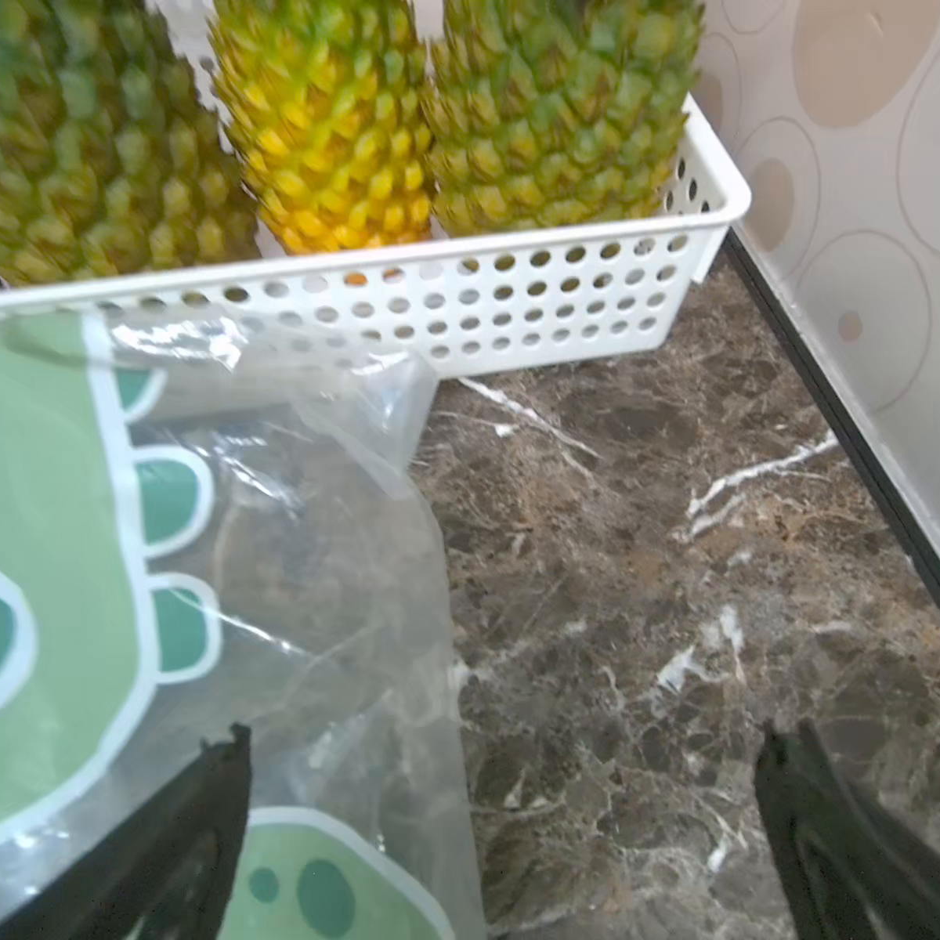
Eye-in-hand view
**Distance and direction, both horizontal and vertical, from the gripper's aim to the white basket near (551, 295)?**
Correction is 1.8 centimeters right and 4.8 centimeters up.

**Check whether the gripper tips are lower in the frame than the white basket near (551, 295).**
Yes.

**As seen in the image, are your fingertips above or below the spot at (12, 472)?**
In the image, the fingertips are below the spot at (12, 472).

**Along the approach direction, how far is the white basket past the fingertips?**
It's 17.0 centimeters.

